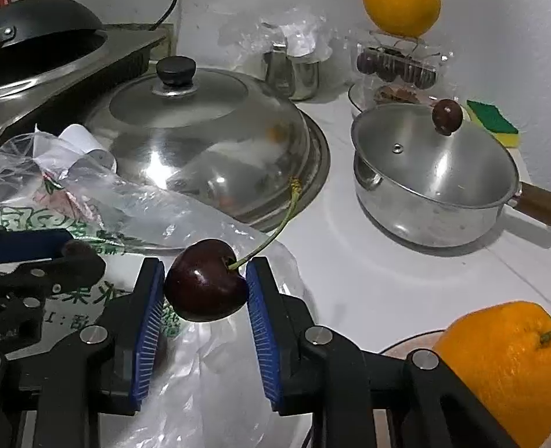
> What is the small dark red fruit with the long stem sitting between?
The cherry is held between the two black fingers of the gripper.
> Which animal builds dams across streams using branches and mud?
The beaver
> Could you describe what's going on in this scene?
A black gripper is holding a dark cherry by its sides above some clear plastic on a kitchen counter. Behind it are a large metal lid with a black knob and a silver pot, and there is orange fruit at the right edge.
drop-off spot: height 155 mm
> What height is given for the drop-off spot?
The drop-off spot's height is given as 155 mm.
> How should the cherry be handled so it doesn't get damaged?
Gently, with a light squeeze
> From the spot at 65,280, how far is the spot at 116,248? Round it. Use a full sentence.
The distance separating the spot at 65,280 and the spot at 116,248 is roughly 5 inches.
